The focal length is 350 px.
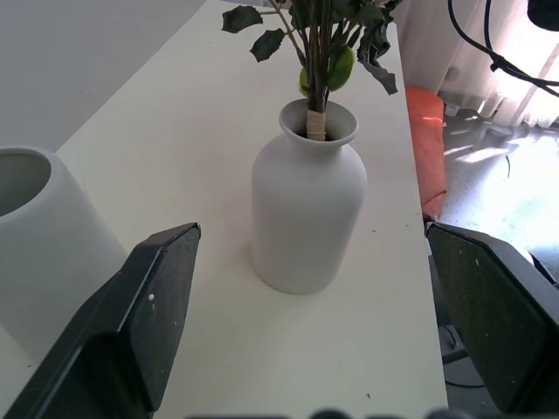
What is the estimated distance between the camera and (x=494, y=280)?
2.79 inches

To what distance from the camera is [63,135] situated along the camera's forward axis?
1.276 feet

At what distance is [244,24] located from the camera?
6.90 inches

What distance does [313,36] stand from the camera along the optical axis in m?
0.169

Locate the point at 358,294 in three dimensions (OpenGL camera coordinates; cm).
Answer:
(6.3, -6.7, -27.3)

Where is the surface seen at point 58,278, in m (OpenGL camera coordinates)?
(-0.106, -0.033, -0.164)

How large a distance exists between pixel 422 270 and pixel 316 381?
5.19 inches

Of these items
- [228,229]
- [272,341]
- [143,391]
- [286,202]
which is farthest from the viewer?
[228,229]

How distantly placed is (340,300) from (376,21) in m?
0.194

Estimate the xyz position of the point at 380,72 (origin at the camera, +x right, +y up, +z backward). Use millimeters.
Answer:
(54, 74, -181)

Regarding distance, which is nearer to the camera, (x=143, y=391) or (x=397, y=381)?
(x=143, y=391)

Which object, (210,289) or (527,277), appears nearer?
(527,277)

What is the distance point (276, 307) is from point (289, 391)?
60 mm

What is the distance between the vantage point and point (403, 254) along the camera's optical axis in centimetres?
30.1

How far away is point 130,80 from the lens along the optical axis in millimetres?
481

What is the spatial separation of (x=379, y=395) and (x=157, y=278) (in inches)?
8.26

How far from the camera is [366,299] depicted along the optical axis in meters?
0.270

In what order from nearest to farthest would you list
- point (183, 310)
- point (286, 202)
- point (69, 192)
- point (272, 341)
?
point (183, 310) < point (69, 192) < point (286, 202) < point (272, 341)

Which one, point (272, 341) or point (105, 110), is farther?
point (105, 110)

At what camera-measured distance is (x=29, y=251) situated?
0.480 ft

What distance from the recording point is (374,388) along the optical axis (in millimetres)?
226

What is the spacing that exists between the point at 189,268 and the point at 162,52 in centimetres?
55.1

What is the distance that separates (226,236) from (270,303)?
74mm
